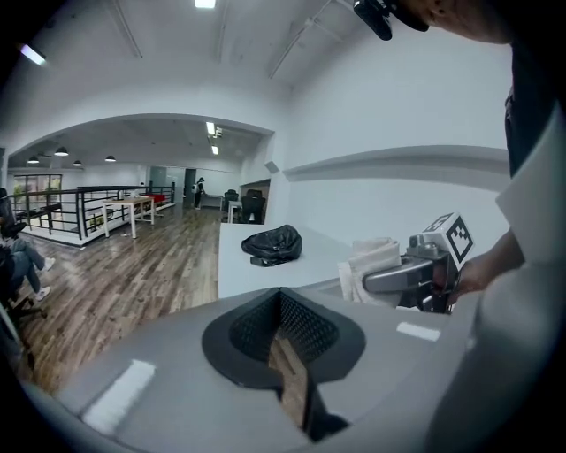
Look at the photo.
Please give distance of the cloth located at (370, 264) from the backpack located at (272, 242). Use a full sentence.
A string stretched from the cloth located at (370, 264) to the backpack located at (272, 242) would measure 63.2 centimeters.

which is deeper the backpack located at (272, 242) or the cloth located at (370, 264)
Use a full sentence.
Of the backpack located at (272, 242) and the cloth located at (370, 264), the one sitting further away is the backpack.

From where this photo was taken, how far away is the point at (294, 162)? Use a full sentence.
The point at (294, 162) has a depth from the camera of 168.5 centimeters.

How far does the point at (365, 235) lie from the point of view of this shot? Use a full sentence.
The camera sees the point at (365, 235) at a depth of 93.6 centimeters.

